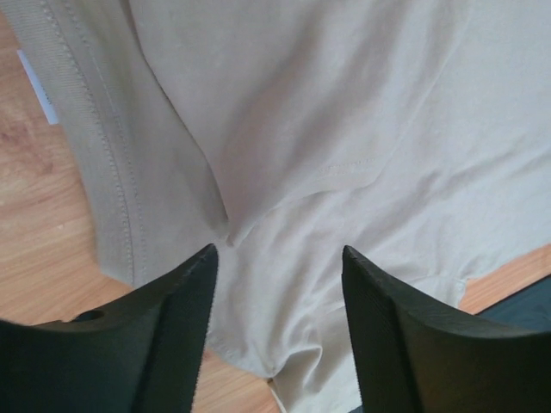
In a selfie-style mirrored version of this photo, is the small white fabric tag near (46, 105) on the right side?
yes
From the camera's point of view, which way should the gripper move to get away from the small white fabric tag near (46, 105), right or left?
right
